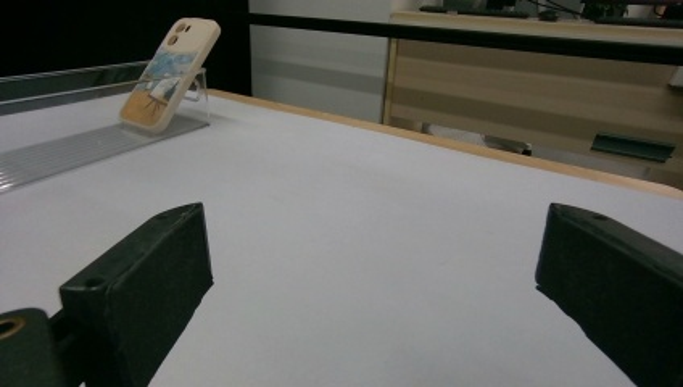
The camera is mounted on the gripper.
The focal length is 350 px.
**Question:** What's the depth of pixel (421, 345) in this frame?
a) 139.8 centimetres
b) 18.6 centimetres
c) 36.4 centimetres
d) 71.3 centimetres
**Answer:** b

**Question:** I'd like the distance from the camera to pixel (134, 45).
a) 191.6 centimetres
b) 550.3 centimetres
c) 324.7 centimetres
d) 113.0 centimetres
**Answer:** d

**Question:** Tell me if pixel (192, 355) is beyond 10 centimetres from the camera.
a) Yes
b) No
**Answer:** a

**Question:** Pixel (591, 89) or pixel (535, 350), farther from camera?
a) pixel (535, 350)
b) pixel (591, 89)
**Answer:** b

**Question:** What's the distance from my viewpoint to pixel (566, 126)?
a) 127.5 centimetres
b) 236.7 centimetres
**Answer:** a

**Question:** Quick check: how far is pixel (134, 45) from pixel (535, 350)?
a) 134.5 centimetres
b) 227.8 centimetres
**Answer:** a

**Question:** Find the depth of pixel (413, 310).
a) 45.5 centimetres
b) 9.5 centimetres
c) 20.8 centimetres
d) 100.0 centimetres
**Answer:** c

